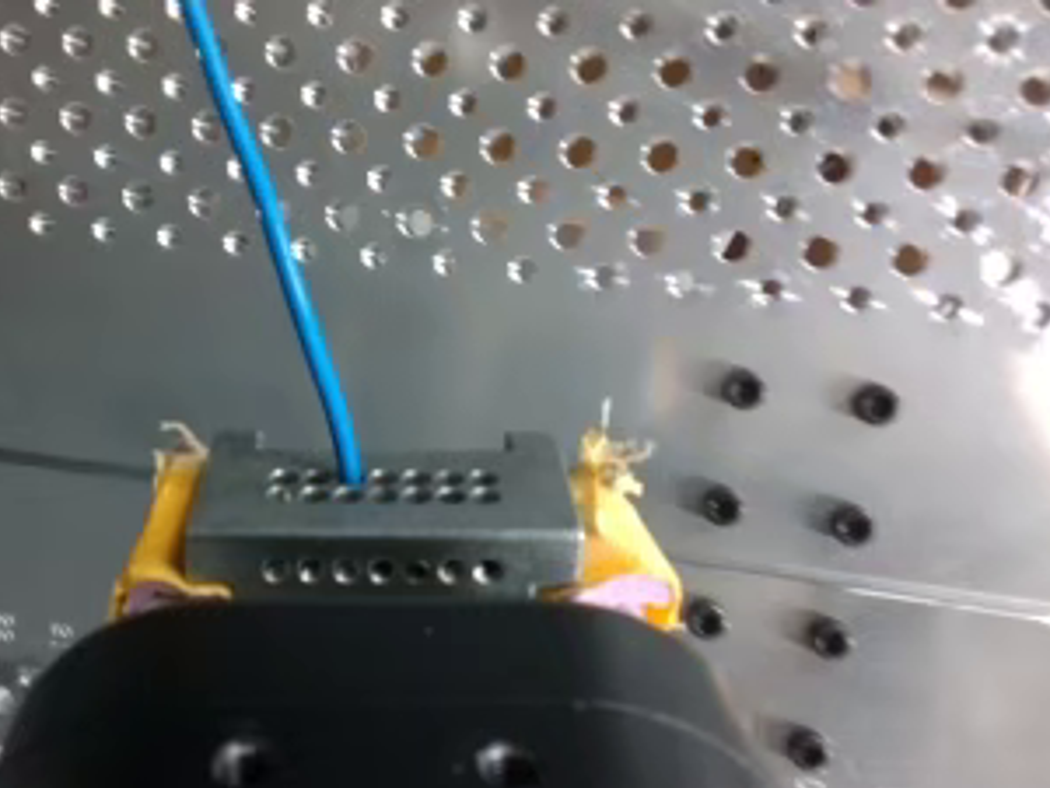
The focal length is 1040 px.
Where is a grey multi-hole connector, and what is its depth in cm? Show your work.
Position in the image: (456, 527)
Edges: (194, 516), (575, 516)
Size in the image = 575 - 194 = 381 px
Real size: about 4.2 cm
Distance = focal length * real size / size in the image = 1040 * 4.2 / 381 = 11.5 cm
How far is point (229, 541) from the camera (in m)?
0.113
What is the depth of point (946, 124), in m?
0.244
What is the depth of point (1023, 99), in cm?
23.9
